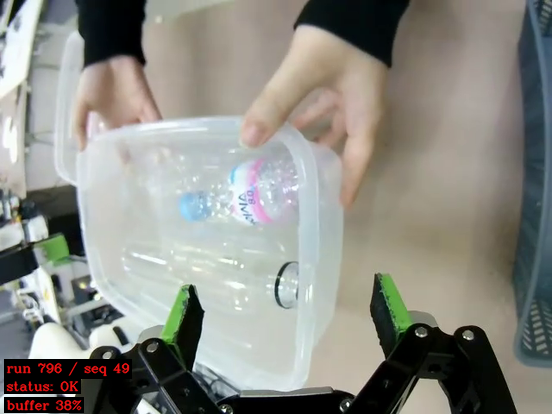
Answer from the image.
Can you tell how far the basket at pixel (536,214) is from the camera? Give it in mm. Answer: ~177 mm
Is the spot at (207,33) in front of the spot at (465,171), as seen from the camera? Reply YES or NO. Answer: NO
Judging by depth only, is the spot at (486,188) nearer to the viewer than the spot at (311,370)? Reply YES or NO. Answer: YES
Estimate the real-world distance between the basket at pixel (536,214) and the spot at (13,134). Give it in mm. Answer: ~1909 mm
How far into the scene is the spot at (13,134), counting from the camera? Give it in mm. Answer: ~1180 mm
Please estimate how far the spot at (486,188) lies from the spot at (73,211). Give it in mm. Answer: ~1817 mm
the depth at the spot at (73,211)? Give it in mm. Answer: ~1489 mm
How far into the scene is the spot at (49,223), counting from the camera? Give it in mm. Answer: ~1361 mm
